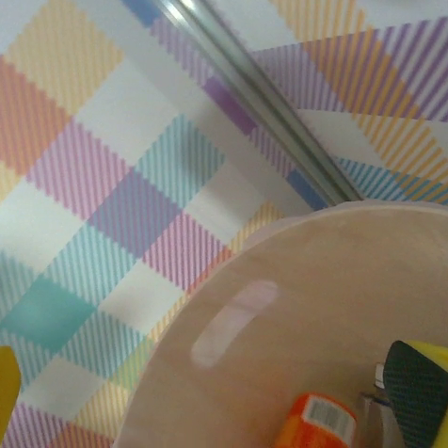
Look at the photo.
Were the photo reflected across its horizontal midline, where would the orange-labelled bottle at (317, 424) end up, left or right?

Right

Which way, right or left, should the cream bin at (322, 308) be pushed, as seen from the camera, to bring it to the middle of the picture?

Left

